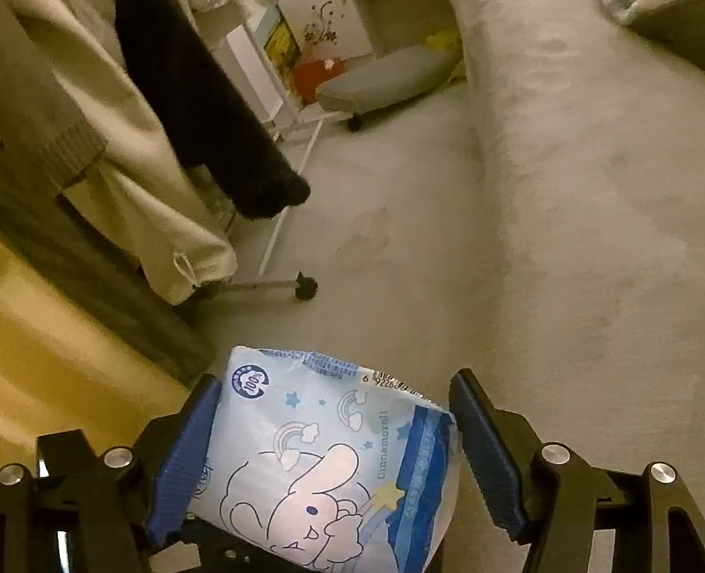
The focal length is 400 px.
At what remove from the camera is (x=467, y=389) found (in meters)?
0.107

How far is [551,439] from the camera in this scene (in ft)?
0.546

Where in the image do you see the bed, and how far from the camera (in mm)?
(630,171), 228 mm

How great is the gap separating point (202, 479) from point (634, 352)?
0.646 feet

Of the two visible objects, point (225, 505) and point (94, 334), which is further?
point (94, 334)

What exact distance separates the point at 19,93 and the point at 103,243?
1.204 feet

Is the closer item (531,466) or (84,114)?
(531,466)

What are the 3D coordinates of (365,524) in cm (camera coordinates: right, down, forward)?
(0.4, 6.2, 9.1)

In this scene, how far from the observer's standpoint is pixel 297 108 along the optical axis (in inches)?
54.12

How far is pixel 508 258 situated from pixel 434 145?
854 millimetres

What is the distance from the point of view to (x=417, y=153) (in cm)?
102.9

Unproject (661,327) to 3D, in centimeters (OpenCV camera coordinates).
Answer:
(16.2, 2.3, 16.2)

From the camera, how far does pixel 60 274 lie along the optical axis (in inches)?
20.27

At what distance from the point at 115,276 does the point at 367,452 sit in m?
0.640

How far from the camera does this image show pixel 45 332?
17.56 inches

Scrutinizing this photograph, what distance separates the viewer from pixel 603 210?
0.729 ft

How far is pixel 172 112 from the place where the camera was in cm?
45.3

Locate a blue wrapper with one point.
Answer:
(331,470)

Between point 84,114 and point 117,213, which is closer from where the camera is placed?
point 84,114
